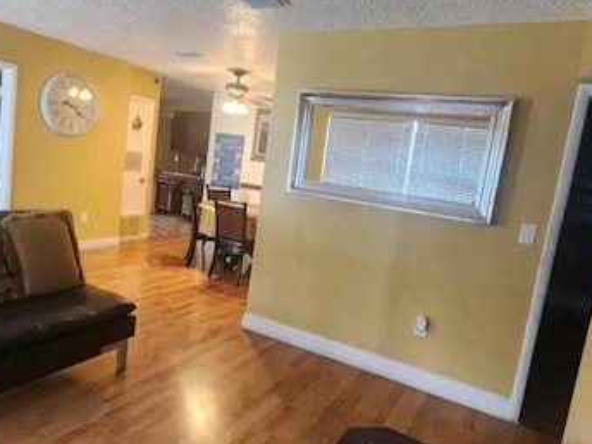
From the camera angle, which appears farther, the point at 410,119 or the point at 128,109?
the point at 128,109

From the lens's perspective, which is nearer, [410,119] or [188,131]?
[410,119]

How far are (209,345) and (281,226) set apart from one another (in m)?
1.02

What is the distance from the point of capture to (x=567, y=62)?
277 centimetres

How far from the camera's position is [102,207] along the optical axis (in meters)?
5.58

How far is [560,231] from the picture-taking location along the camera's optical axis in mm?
2860

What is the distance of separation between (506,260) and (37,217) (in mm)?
2768

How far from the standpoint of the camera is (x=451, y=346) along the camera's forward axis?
3159 mm

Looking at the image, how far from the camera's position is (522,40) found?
286cm

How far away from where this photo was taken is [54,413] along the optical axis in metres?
2.30

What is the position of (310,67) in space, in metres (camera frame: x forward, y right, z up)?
(3.46, 0.09, 1.10)

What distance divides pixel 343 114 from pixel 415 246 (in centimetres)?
102

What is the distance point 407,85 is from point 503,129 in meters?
0.65

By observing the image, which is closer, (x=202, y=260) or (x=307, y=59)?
(x=307, y=59)

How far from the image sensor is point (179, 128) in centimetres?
938

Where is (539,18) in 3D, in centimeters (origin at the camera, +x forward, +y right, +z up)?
(276, 132, 112)

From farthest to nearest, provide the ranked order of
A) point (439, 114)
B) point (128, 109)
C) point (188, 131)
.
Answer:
1. point (188, 131)
2. point (128, 109)
3. point (439, 114)

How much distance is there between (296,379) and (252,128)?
5212mm

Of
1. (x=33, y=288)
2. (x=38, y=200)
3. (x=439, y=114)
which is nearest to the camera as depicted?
(x=33, y=288)

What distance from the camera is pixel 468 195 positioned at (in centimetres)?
305

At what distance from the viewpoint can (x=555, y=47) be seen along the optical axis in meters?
2.79

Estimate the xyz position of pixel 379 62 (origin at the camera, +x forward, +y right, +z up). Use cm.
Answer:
(323, 54, 105)

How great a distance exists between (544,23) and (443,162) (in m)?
0.92
